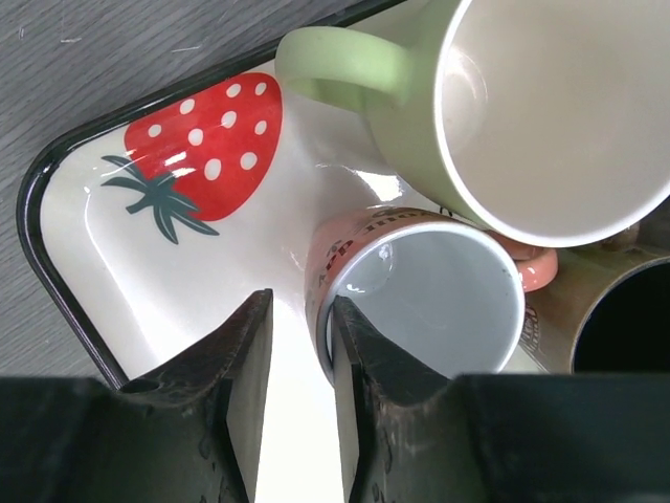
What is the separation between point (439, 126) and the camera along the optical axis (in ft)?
0.380

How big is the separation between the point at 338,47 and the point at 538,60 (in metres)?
0.104

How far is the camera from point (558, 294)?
17.2cm

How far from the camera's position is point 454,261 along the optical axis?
175 millimetres

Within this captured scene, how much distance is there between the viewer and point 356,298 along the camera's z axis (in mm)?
227

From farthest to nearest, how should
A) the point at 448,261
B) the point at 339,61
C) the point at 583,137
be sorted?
the point at 448,261 → the point at 583,137 → the point at 339,61

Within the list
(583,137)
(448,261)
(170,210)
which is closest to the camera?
(583,137)

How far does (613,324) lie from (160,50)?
0.233 meters

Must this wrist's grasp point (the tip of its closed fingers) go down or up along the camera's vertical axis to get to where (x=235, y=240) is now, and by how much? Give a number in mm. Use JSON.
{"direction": "up", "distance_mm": 23}

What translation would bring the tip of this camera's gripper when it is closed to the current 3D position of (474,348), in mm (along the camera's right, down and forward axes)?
(63, 18, 18)

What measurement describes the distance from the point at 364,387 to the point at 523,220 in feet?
0.274

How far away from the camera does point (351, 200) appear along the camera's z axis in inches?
8.68

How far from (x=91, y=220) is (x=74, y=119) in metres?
0.044

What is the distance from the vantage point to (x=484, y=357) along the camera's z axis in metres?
0.162

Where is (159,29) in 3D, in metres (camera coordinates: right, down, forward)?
(-0.075, -0.094, 0.187)

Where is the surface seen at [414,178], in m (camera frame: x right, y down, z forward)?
(0.026, -0.024, 0.151)

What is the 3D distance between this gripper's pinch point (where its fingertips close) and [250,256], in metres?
0.076

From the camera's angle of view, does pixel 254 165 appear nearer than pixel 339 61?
No

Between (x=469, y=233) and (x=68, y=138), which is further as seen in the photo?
(x=68, y=138)

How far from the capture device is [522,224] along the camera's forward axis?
132mm

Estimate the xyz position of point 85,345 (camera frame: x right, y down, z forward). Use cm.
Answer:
(-11.5, 4.3, 20.1)

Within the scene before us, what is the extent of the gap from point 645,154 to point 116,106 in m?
0.197

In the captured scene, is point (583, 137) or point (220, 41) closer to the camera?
point (583, 137)

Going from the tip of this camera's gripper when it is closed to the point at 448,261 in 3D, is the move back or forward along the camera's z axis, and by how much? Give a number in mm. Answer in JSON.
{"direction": "forward", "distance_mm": 31}

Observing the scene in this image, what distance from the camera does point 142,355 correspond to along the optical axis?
21.5 centimetres

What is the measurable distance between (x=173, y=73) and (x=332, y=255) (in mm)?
111

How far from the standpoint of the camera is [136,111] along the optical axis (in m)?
0.179
